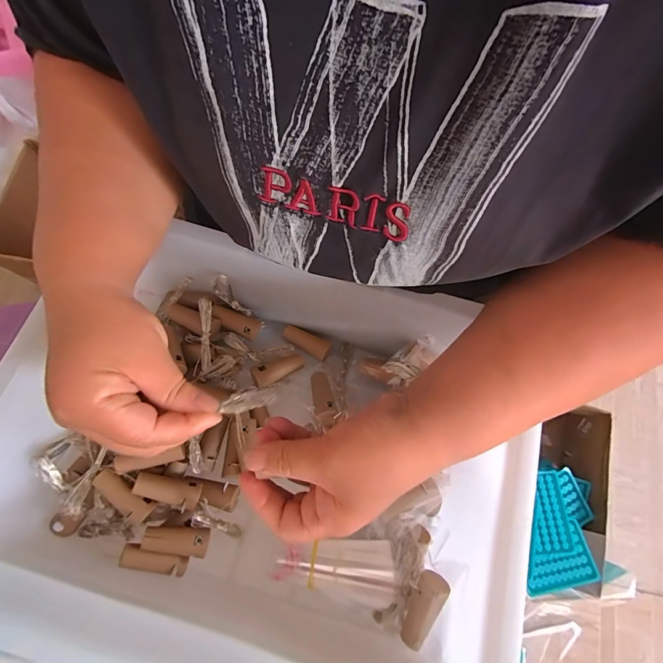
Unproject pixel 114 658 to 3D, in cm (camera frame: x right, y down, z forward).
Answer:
(-15.0, 22.6, 25.0)

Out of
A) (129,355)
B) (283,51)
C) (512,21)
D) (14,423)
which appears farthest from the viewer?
(14,423)

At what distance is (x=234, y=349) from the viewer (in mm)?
351

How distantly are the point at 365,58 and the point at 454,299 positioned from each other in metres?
0.167

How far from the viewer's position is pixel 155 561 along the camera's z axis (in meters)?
0.284

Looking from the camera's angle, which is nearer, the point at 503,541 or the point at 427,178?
the point at 427,178

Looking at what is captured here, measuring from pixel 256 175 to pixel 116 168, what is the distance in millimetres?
117

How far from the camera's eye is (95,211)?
0.235m

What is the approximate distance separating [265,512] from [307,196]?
0.640ft

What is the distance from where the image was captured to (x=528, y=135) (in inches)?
5.82

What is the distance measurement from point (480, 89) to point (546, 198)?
0.059 meters

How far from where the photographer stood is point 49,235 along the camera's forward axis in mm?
225

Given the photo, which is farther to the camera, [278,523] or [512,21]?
[278,523]

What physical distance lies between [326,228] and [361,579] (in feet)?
0.883

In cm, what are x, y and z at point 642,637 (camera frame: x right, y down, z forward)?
(60.0, 59.0, 69.8)

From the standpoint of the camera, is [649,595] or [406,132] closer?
[406,132]

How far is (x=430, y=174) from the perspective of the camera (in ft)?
0.567

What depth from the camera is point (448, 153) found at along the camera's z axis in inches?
6.45

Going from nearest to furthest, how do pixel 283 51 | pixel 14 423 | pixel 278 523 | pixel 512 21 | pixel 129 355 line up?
pixel 512 21 → pixel 283 51 → pixel 129 355 → pixel 278 523 → pixel 14 423

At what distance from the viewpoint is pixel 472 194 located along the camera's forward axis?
0.170 m

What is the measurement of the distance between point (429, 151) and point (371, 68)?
44 millimetres

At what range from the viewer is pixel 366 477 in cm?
20.2

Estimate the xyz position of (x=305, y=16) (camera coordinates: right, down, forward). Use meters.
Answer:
(-0.011, -0.136, 0.156)
